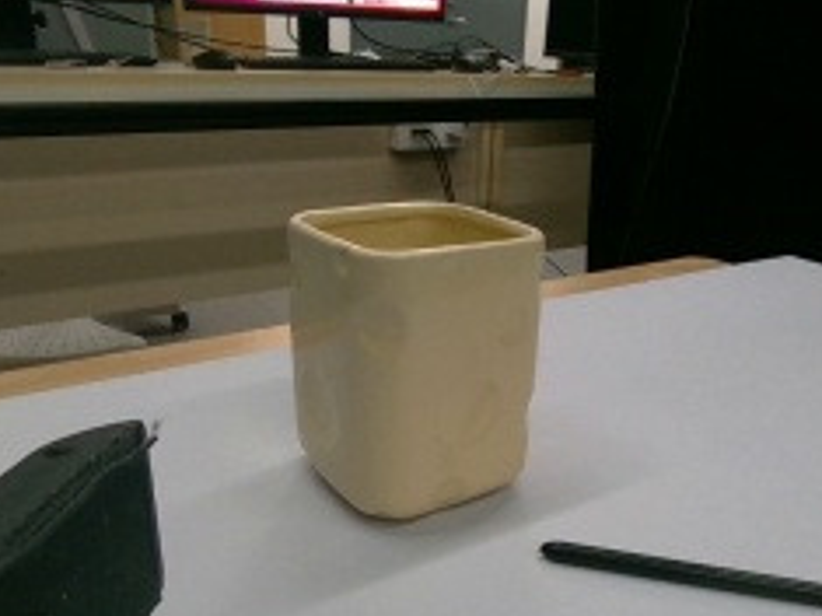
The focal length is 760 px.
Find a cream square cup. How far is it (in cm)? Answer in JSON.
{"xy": [417, 355], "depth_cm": 26.5}
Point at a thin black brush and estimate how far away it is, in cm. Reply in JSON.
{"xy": [715, 572], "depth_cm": 26.9}
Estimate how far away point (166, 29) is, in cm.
173.6
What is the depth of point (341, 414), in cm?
28.5
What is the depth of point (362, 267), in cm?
25.2
